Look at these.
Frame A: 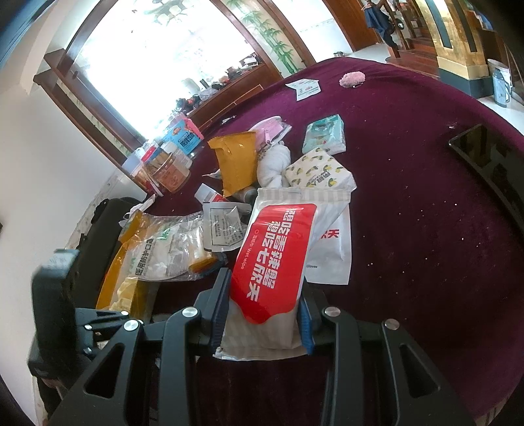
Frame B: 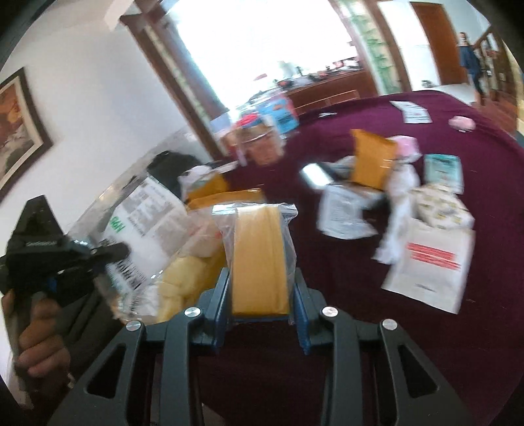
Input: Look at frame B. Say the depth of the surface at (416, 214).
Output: 0.173 m
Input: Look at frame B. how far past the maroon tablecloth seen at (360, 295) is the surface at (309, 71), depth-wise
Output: 0.920 m
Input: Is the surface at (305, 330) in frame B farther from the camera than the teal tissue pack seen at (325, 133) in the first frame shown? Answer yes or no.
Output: no
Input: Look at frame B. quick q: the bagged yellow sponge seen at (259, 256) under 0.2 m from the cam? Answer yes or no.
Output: yes
